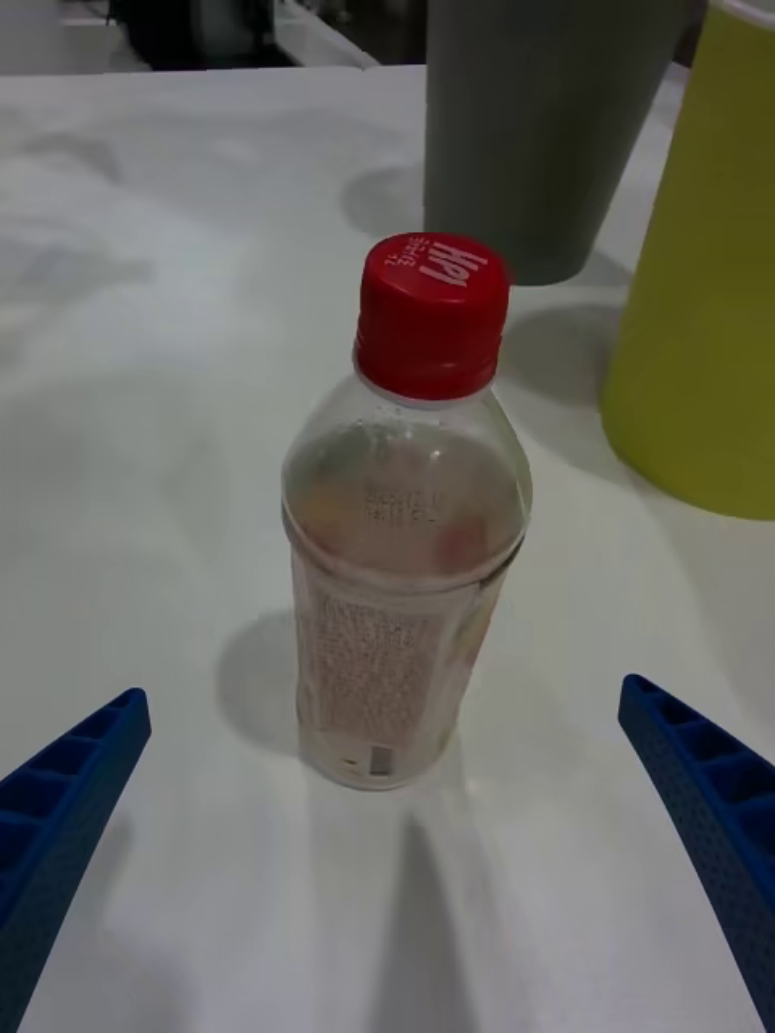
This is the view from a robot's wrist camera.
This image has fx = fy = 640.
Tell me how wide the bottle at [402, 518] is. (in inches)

2.5

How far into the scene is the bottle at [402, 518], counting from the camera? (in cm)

14.6

